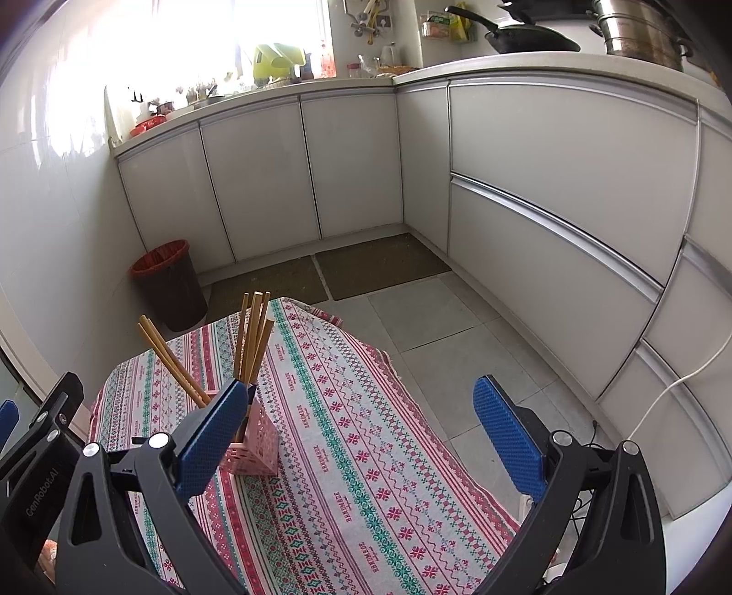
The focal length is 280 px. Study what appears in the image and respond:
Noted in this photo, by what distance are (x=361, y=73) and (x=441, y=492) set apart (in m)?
1.69

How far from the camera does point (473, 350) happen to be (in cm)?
75.4

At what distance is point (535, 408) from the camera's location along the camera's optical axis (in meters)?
0.57

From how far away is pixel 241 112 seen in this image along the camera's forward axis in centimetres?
80.3

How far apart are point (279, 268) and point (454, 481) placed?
3.668 feet

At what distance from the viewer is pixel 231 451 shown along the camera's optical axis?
0.801ft

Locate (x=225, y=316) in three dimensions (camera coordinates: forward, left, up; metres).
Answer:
(0.998, 0.523, -0.051)

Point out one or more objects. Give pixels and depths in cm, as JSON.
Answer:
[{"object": "pink perforated holder", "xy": [256, 446], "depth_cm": 26.0}, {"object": "patterned tablecloth", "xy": [366, 439], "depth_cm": 33.1}]

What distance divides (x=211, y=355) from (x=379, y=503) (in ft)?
1.25

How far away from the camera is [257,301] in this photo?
249 mm

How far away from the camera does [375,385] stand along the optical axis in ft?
1.31

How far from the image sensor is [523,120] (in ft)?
1.50

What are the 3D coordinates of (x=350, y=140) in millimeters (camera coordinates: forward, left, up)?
(1001, 45, 652)

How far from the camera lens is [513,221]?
24.59 inches

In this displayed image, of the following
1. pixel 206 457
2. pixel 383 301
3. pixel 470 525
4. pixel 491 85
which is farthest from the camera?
pixel 383 301

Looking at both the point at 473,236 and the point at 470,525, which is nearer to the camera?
the point at 470,525

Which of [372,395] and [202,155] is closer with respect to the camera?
[372,395]

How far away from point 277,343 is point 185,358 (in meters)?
0.19
